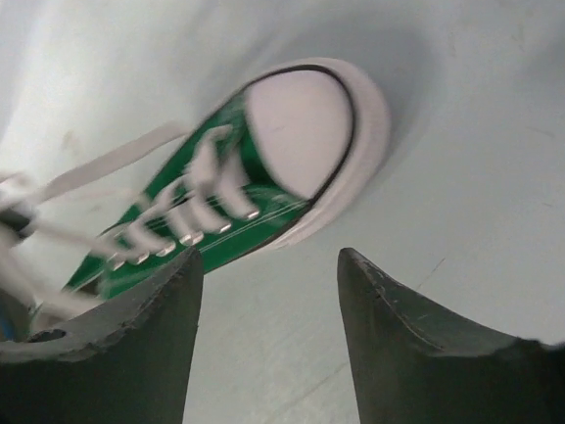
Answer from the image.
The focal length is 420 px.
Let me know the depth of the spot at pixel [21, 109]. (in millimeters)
Around 404 mm.

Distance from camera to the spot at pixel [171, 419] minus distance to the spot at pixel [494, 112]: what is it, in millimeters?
Around -90 mm.

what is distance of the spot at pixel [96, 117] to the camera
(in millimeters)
Around 345 mm.

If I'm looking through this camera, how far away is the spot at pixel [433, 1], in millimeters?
Around 205 mm.

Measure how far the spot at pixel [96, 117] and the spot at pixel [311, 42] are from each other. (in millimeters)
Around 203 mm.

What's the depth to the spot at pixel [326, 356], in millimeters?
Around 254 mm.

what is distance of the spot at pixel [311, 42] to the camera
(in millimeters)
Around 239 mm.

